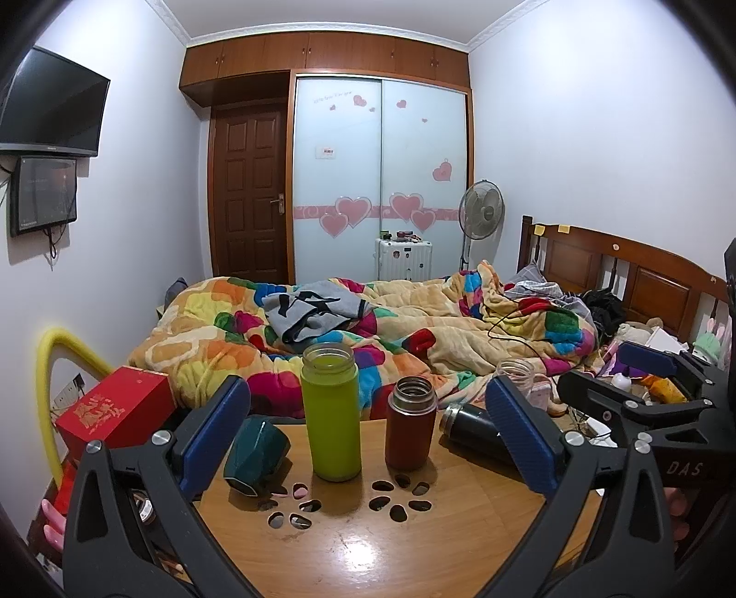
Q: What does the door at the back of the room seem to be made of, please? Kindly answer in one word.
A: Wood
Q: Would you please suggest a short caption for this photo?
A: Gripper's view of a cluttered bedroom
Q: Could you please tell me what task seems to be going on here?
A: Handling bottles and cups with a gripper
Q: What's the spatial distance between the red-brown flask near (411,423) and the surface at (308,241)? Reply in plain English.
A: The Euclidean distance from the red-brown flask near (411,423) to the surface at (308,241) measures 7 feet.
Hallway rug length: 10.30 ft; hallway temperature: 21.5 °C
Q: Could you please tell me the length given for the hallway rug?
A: 10.30 ft
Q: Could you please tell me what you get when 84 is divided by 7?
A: Dividing 84 by 7 gives 12.
